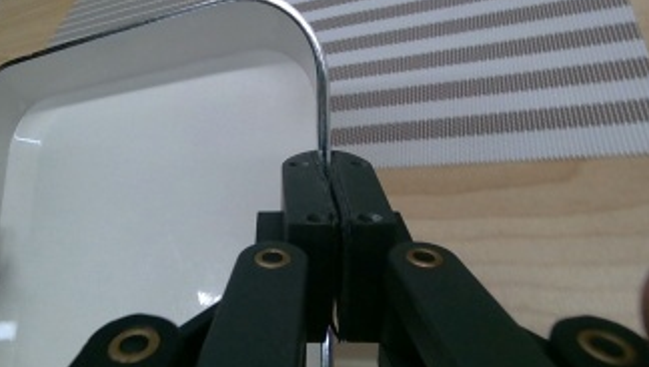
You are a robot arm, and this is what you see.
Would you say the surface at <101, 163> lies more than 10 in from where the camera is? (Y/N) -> N
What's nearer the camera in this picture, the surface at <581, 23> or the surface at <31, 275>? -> The surface at <31, 275> is closest.
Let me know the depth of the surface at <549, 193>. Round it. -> It's about 7 in away.
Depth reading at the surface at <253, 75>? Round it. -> 6 in from the camera.
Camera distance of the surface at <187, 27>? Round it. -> 6 in or so.
